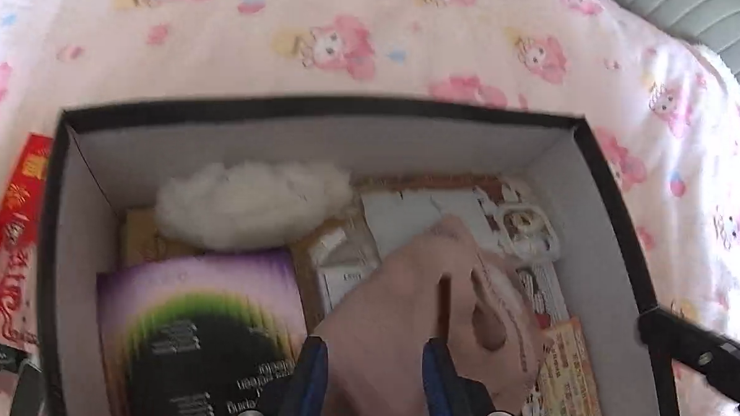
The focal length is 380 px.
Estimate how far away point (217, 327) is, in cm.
14.9
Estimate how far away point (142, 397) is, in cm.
12.8
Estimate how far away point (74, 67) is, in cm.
19.4
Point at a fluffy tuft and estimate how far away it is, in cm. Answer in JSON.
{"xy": [249, 204], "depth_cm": 16.5}
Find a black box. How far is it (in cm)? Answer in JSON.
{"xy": [614, 200], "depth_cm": 19.1}
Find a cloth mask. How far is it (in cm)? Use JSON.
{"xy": [405, 331], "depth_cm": 14.6}
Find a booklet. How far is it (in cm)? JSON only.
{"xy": [199, 338], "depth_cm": 14.5}
